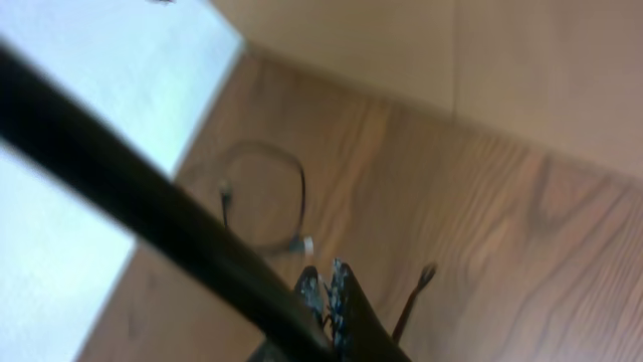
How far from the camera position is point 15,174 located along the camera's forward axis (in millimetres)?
420

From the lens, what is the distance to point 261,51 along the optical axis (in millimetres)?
609

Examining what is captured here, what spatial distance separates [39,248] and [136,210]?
1.951ft

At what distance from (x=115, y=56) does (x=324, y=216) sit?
37.6 cm

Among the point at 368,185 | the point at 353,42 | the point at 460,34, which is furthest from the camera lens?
the point at 368,185

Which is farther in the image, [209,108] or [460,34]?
[209,108]

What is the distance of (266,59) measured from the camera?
1.988 feet

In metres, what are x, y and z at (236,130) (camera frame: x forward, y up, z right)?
(0.596, 0.090, -0.150)

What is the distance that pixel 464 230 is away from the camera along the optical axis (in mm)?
416

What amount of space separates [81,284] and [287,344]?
66.7cm

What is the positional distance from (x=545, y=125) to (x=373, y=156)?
0.702 ft

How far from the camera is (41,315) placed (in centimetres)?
52.8

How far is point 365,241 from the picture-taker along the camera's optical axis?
462mm

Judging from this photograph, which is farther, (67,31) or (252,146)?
(252,146)

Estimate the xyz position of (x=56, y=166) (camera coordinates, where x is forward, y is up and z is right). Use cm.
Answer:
(4.1, 0.2, -3.3)

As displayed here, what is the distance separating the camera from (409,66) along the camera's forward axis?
38.2 centimetres

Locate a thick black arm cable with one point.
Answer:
[151,201]

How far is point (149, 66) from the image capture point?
1.641 ft
